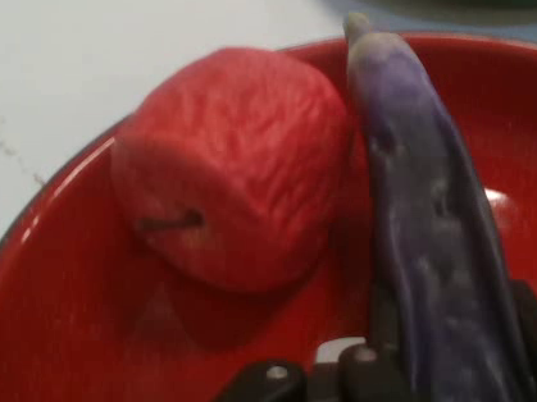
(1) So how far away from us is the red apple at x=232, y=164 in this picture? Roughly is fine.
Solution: 21 centimetres.
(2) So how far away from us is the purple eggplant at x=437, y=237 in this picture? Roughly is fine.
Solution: 19 centimetres.
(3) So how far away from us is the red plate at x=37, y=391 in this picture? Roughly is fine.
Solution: 22 centimetres.
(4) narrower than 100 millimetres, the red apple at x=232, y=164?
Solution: Yes.
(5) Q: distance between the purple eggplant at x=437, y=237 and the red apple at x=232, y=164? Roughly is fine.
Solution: 6 centimetres.
